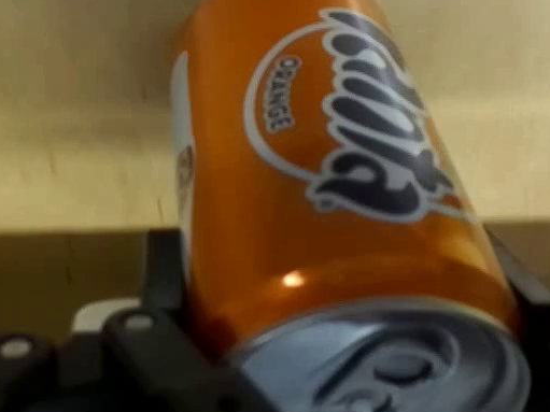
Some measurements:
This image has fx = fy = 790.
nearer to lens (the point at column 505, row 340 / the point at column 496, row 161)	The point at column 505, row 340.
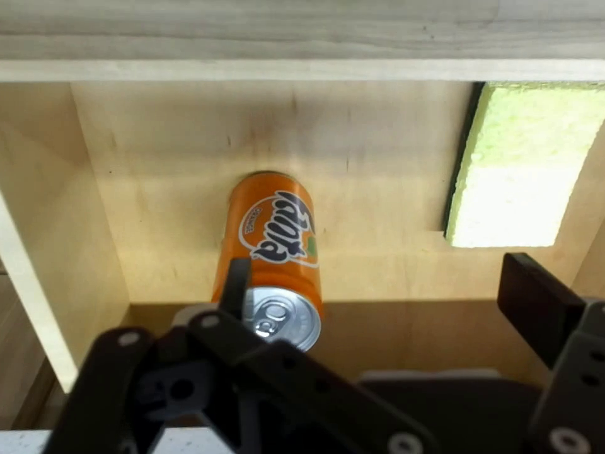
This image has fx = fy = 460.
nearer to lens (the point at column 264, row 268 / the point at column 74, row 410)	The point at column 74, row 410.
